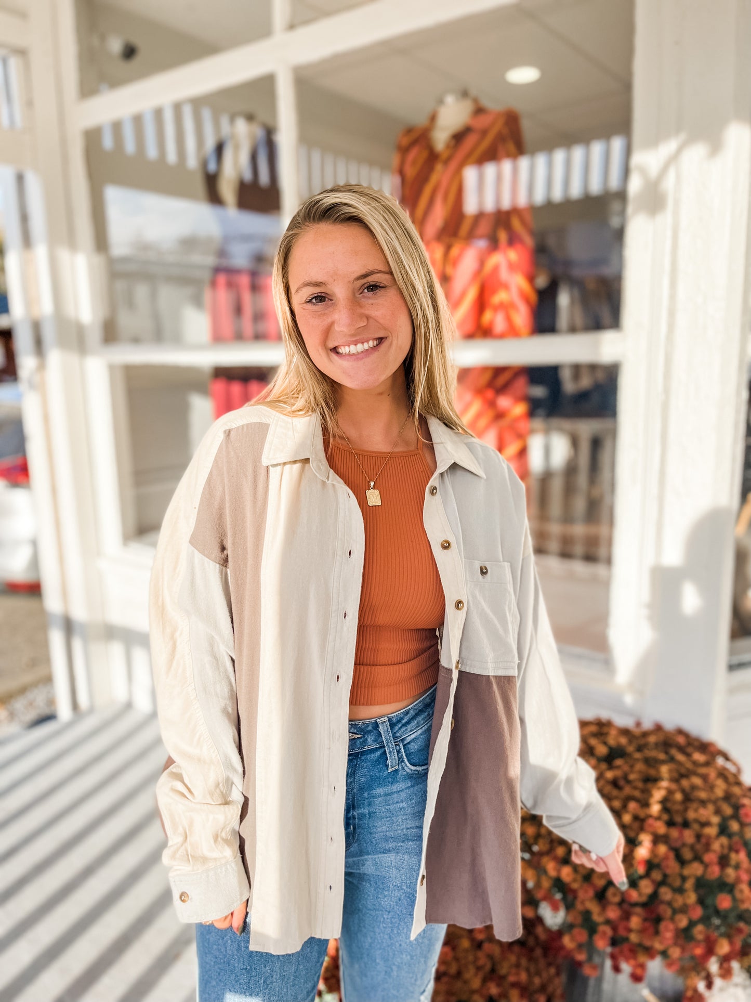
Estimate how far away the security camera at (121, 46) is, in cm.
277.9
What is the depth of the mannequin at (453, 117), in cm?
239.1
